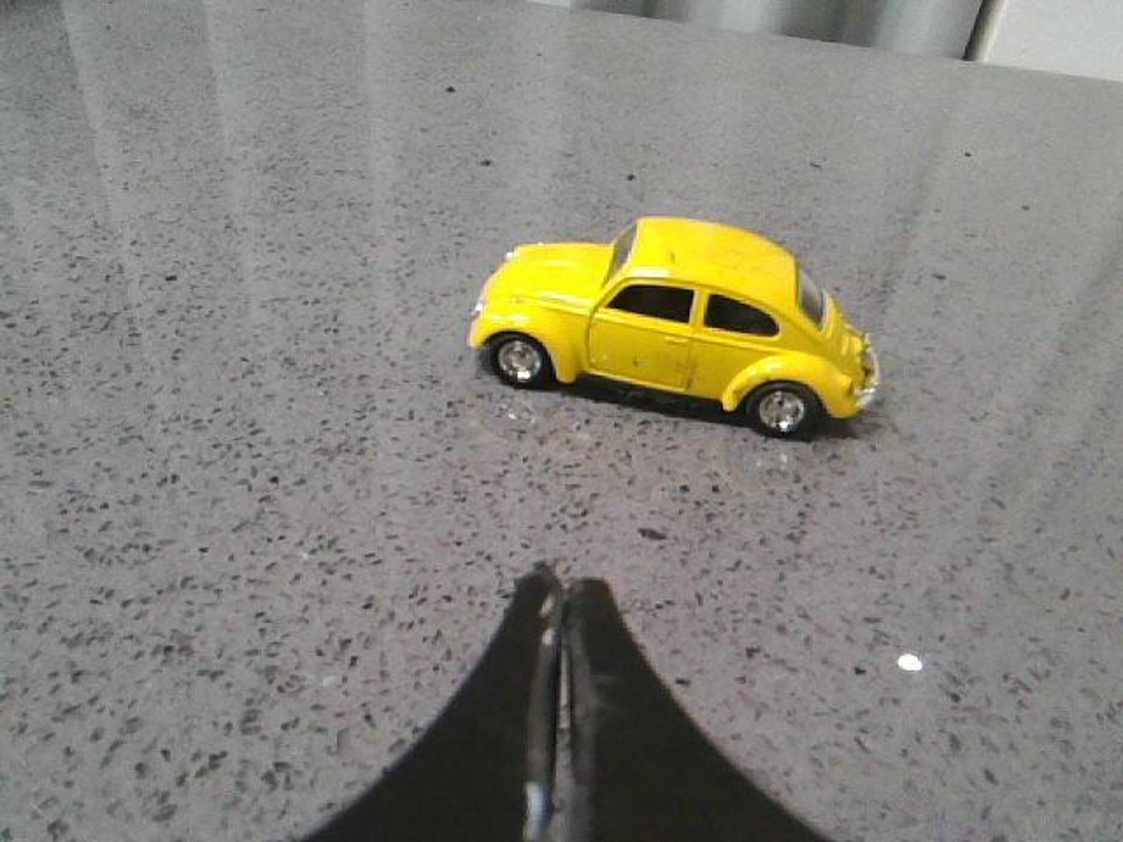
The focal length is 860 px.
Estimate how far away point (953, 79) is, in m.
0.524
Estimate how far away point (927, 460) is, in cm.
22.1
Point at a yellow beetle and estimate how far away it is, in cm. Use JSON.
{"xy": [695, 307], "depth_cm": 21.0}
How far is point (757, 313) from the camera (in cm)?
20.9
